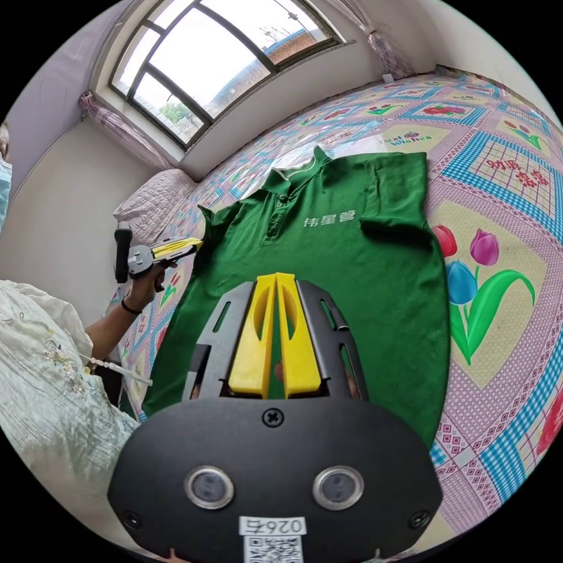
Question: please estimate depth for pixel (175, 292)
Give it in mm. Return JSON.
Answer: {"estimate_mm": 583}

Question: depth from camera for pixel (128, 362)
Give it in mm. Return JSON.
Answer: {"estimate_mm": 616}

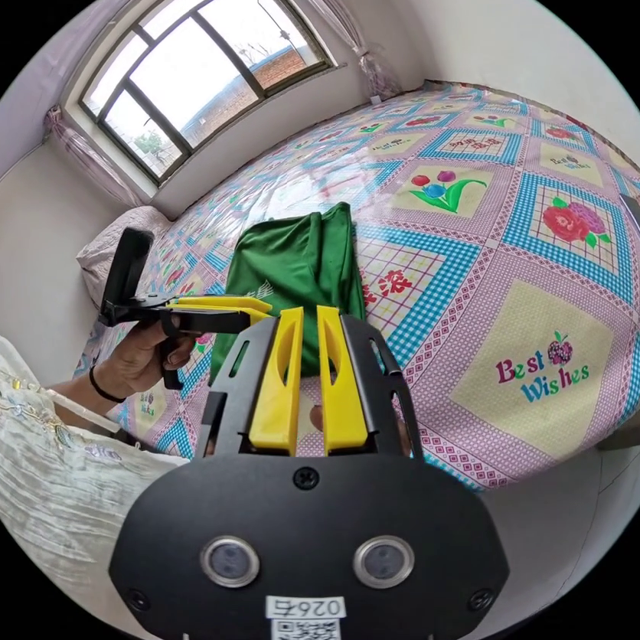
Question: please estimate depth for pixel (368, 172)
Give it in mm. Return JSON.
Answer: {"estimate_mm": 506}

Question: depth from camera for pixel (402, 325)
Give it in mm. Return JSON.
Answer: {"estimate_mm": 265}

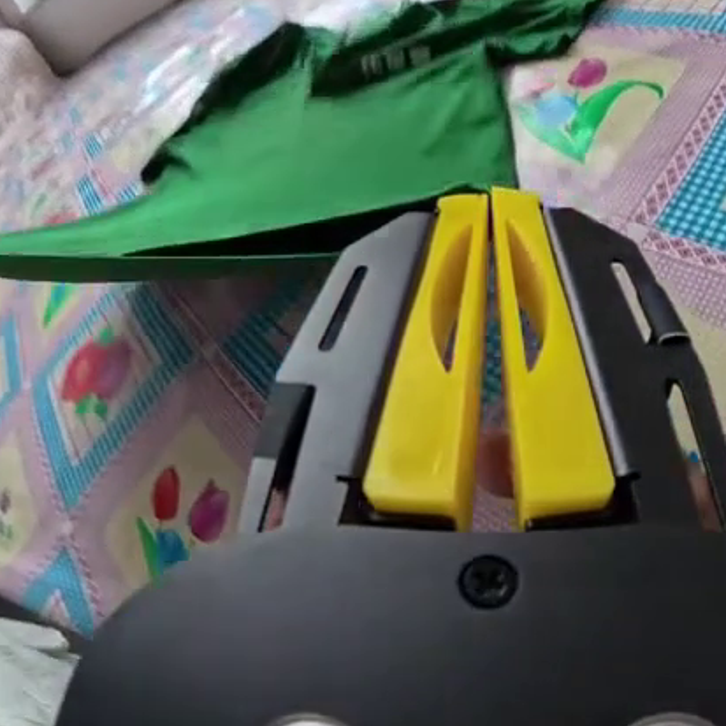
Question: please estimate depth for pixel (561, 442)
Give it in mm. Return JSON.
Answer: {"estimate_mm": 68}

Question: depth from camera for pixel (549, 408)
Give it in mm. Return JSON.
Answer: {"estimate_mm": 72}

